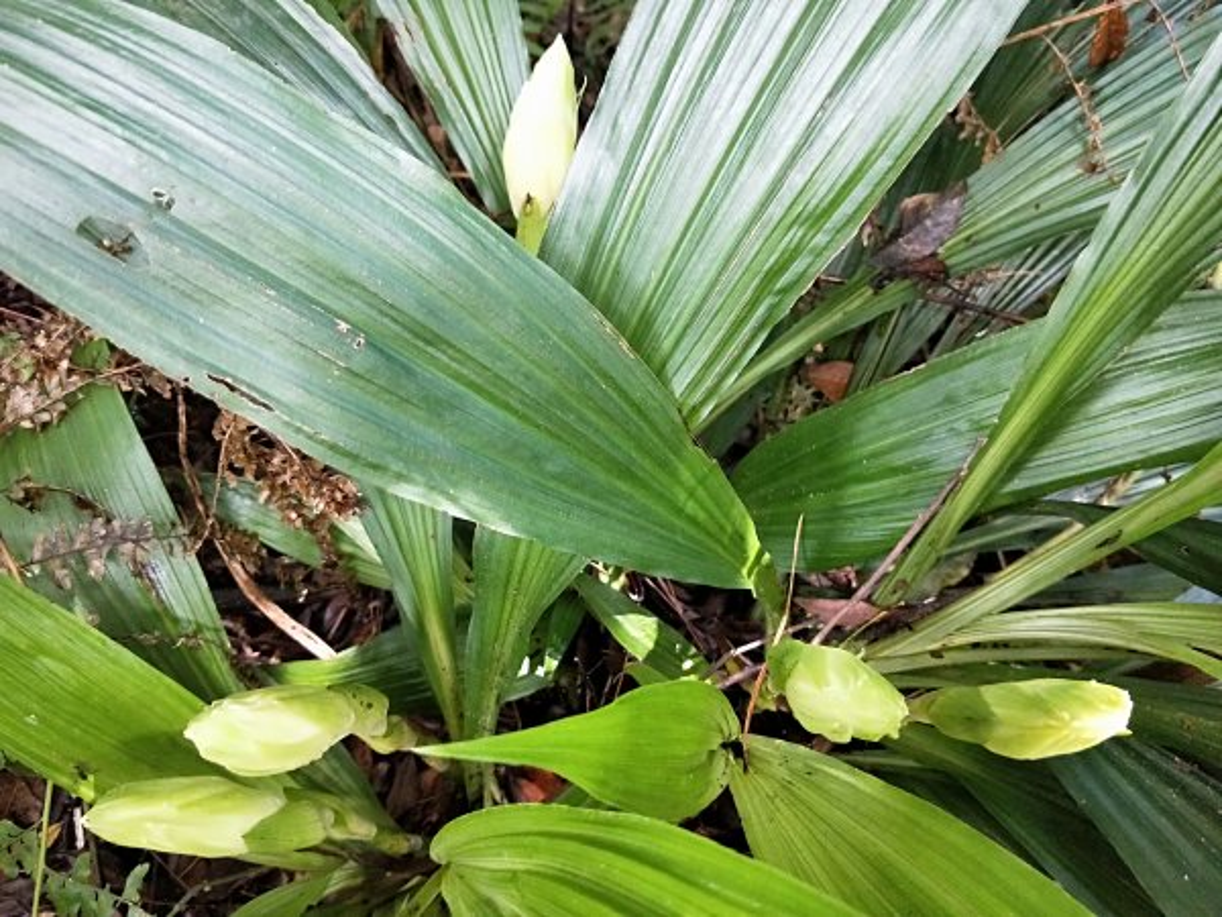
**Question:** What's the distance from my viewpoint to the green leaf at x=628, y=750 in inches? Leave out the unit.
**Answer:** 16.2

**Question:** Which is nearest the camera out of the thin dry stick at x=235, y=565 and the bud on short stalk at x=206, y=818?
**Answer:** bud on short stalk

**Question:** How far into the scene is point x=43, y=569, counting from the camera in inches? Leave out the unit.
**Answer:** 19.4

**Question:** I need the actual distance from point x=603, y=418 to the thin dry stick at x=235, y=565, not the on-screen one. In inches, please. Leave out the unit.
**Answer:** 6.8

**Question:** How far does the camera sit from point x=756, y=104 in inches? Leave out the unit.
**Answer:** 17.4

